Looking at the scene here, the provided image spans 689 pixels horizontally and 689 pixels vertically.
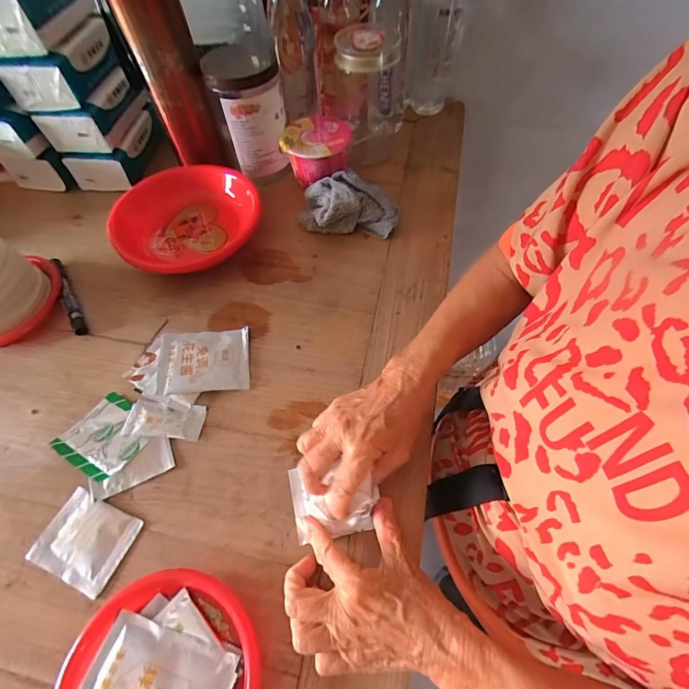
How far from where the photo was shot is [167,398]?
1.304ft

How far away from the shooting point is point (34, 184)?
0.594 metres

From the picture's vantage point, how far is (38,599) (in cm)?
32.2

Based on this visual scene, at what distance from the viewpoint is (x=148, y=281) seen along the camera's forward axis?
495 mm

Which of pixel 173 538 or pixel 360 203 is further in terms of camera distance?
pixel 360 203

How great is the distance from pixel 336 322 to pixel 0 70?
1.685 ft

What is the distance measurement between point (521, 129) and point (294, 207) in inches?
21.10

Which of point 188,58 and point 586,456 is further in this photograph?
point 188,58

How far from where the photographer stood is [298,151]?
20.53 inches

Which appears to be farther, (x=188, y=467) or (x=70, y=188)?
(x=70, y=188)

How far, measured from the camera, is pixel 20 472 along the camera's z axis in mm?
377

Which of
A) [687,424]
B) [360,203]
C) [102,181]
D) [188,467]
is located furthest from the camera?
[102,181]

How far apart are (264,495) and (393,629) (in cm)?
15.4

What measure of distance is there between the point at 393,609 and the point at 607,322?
23.7 centimetres

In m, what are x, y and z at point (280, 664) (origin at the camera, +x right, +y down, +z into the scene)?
(-0.049, 0.249, 0.297)

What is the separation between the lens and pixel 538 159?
83.0cm

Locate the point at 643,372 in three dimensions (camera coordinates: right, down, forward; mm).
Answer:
(148, 14, 189)

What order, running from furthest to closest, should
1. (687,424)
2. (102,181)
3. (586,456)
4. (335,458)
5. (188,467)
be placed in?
(102,181) → (188,467) → (335,458) → (586,456) → (687,424)

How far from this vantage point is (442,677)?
25.7 cm

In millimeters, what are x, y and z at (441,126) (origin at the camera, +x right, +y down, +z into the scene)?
(174, -389, 683)

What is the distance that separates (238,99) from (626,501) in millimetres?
556

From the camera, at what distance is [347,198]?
0.505 m

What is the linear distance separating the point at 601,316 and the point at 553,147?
0.780m
